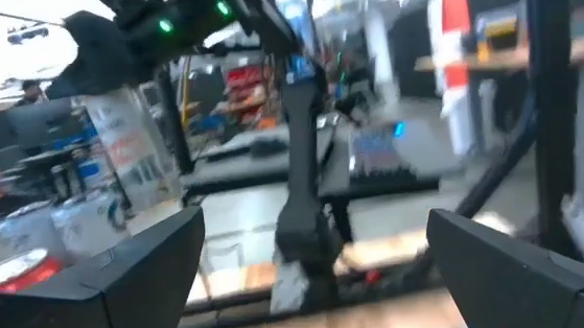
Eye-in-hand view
Relative to the red can located at (33, 265), is the gripper on the right? Write 1 for yes and 0 for no.

1

Is the canned beverage located at (26, 229) currently positioned right of the claw? Write 1 for yes and 0 for no.

0

